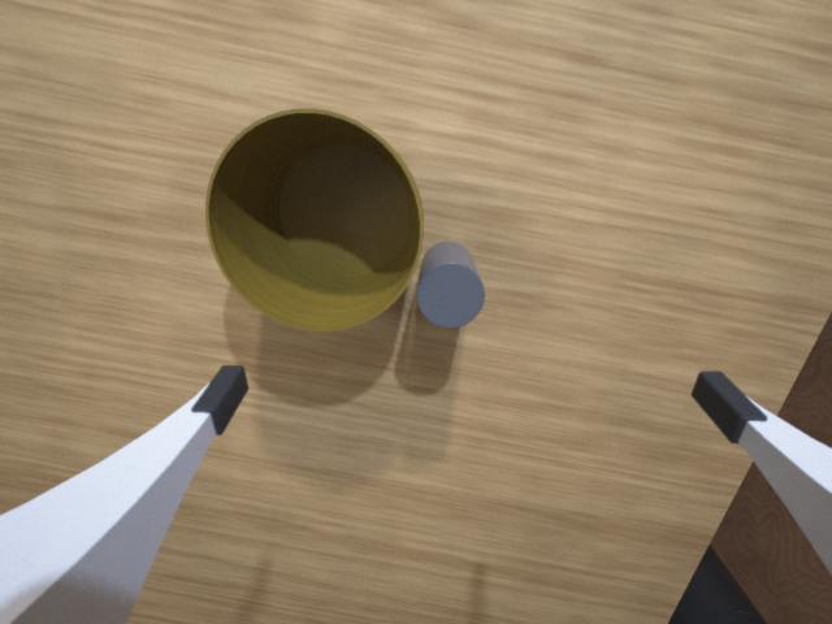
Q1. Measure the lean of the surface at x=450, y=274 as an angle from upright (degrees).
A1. 90

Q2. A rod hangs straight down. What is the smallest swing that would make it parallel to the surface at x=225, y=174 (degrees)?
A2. 1

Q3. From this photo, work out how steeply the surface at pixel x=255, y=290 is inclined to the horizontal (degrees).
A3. 89

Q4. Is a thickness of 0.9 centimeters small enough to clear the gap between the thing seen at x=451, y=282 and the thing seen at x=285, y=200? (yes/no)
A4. No.

